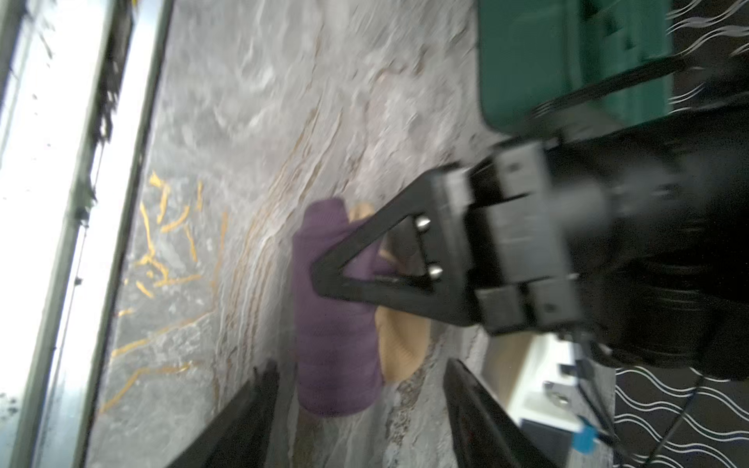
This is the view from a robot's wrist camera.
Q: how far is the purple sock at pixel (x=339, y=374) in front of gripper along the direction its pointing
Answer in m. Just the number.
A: 0.031
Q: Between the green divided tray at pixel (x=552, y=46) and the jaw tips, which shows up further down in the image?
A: The jaw tips.
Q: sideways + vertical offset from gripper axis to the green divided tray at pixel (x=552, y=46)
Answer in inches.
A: right by 5.9, then up by 4.5
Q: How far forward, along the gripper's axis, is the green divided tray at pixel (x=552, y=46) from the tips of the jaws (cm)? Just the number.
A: 17.6
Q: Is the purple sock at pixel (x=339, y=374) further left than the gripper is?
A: Yes.
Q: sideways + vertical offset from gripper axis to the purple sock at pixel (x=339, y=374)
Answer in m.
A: left by 0.011, then down by 0.041
